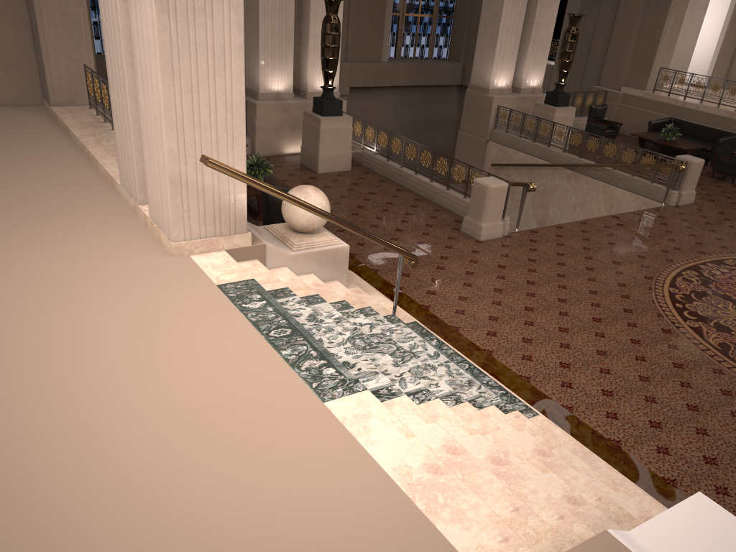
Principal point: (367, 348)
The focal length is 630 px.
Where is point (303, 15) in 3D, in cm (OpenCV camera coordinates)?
(-121, -625, 1188)

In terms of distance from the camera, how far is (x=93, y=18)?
16.1 meters

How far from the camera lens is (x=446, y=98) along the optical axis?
896 inches

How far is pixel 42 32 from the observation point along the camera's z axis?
905 cm

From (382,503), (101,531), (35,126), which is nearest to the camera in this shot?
(101,531)

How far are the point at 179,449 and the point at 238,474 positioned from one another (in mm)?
387

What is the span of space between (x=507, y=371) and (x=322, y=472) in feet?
10.9

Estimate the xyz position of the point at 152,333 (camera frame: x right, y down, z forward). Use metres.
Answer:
(-1.52, -0.10, 4.44)

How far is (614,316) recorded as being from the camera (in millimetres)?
7492

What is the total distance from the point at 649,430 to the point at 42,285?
17.1 feet

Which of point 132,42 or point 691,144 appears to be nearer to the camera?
point 132,42

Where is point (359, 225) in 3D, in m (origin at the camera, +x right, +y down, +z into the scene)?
(-0.13, -1.83, 9.40)

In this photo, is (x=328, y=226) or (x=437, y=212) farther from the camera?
(x=437, y=212)

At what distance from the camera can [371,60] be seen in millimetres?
20126

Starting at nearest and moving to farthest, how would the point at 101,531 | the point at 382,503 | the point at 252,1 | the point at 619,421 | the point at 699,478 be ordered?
the point at 101,531 → the point at 382,503 → the point at 699,478 → the point at 619,421 → the point at 252,1

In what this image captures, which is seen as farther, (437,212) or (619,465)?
(437,212)

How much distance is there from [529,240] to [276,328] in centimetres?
589

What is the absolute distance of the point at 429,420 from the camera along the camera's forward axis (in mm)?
4084

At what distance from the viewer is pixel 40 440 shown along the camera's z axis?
3.41 metres

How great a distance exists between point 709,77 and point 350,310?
14025 mm

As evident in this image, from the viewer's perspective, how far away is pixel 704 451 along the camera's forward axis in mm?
5405

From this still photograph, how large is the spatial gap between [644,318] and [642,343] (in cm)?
69

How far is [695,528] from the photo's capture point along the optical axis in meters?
3.47
